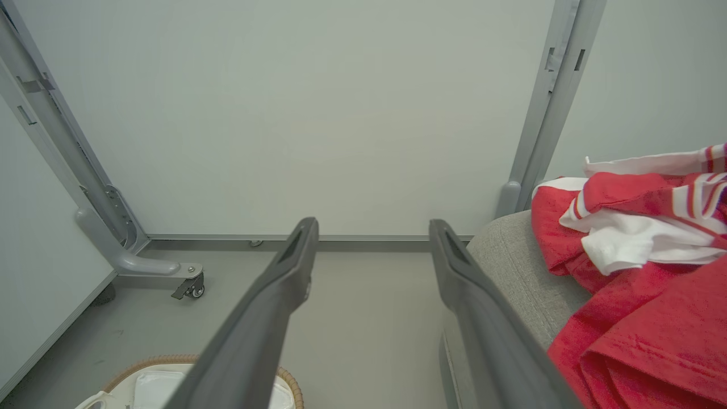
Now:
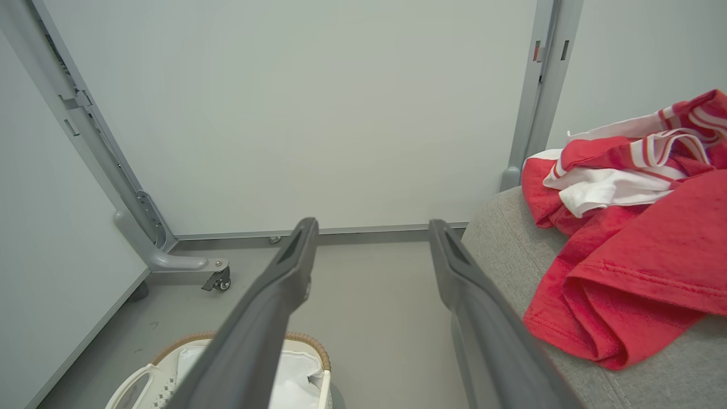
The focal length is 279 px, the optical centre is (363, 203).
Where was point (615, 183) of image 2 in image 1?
[654, 238]
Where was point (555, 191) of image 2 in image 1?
[575, 233]
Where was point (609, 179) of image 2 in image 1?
[647, 233]
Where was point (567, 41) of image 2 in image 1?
[582, 50]
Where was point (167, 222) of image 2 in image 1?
[138, 219]
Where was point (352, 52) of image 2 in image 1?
[346, 46]
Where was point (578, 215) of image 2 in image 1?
[605, 272]
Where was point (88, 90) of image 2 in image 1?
[49, 72]
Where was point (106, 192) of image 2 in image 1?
[67, 188]
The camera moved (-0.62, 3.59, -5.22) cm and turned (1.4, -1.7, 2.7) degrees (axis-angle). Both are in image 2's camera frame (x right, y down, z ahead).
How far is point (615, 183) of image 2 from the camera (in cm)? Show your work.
Same point in image 1: (654, 238)
Lens distortion: too large to triangulate
Depth by eye ≈ 23.4 cm
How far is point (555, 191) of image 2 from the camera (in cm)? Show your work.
Same point in image 1: (575, 233)
Lens distortion: small
With the camera's turn undone = (575, 233) rotated by (-1.4, 1.7, -2.7) degrees = (590, 230)
Shift in y = 230 - 191 = 39 px
Pixels from centre = 230 - 203 = 27 px
Depth = (focal length * move down - pixels from centre * move ahead) / shift = (279 * 3.59 - 27 * (-5.22)) / 39 = (1001.61 - (-140.94)) / 39 = 1142.55 / 39 = 29.3 cm
